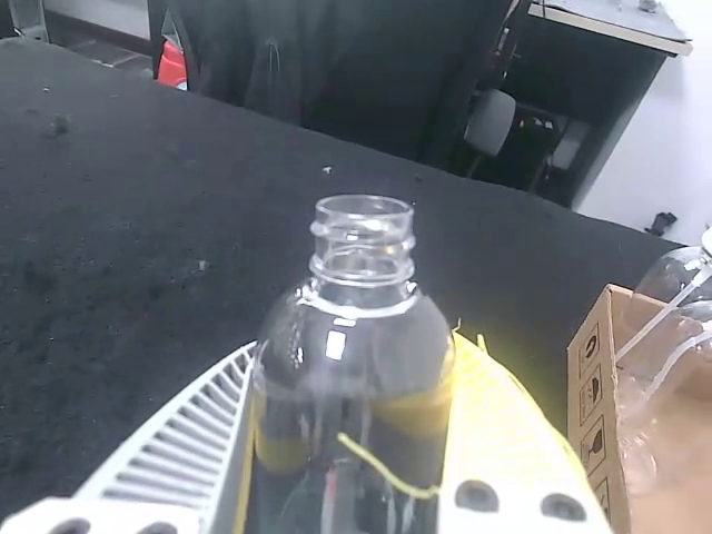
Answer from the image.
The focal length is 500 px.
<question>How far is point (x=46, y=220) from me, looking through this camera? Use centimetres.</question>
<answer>31.7 centimetres.</answer>
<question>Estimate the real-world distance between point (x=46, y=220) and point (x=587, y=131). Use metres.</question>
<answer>1.499 metres.</answer>
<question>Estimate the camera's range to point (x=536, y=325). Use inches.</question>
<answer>12.6 inches.</answer>
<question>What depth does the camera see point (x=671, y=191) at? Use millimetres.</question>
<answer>1599 millimetres.</answer>
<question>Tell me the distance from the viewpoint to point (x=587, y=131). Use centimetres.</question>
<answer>146.9 centimetres.</answer>
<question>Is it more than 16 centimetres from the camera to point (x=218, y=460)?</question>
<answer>No.</answer>
